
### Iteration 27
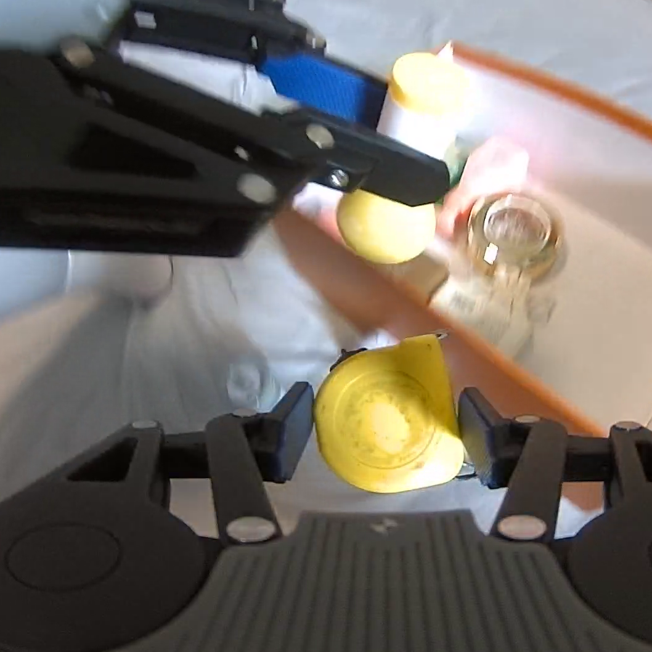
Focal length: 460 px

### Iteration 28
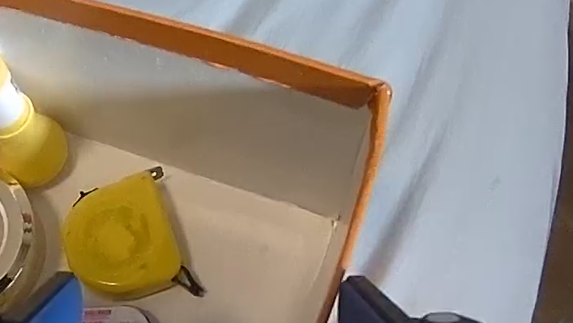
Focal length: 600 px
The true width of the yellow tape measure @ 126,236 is 2.0 in.
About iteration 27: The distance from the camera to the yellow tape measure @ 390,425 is 4.8 in.
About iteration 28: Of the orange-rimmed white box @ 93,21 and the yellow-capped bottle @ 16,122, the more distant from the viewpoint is the yellow-capped bottle.
